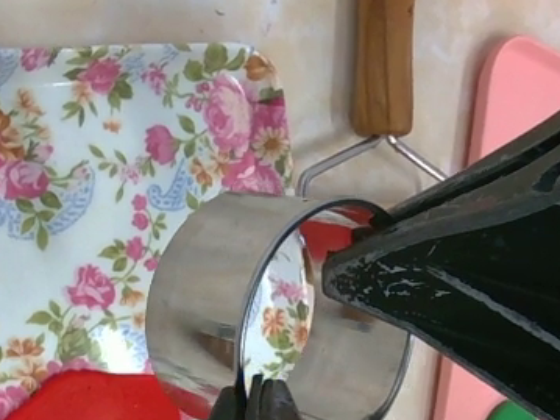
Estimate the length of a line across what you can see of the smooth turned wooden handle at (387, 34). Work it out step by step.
True size ≈ 2.6 cm
Edge pixels: (357, 34), (412, 35)
Size in the image = √((412 - 357)² + (35 - 34)²) = 55 px
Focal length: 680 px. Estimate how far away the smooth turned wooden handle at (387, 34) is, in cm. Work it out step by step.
Distance = focal length × true size / size in the image = 680 × 2.6 / 55 = 32.1 cm
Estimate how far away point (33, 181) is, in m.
0.254
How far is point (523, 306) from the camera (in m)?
0.152
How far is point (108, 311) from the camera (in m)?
0.277
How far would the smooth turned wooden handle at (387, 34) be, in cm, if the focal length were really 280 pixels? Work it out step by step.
Distance = focal length × true size / size in the image = 280 × 2.6 / 55 = 13.2 cm
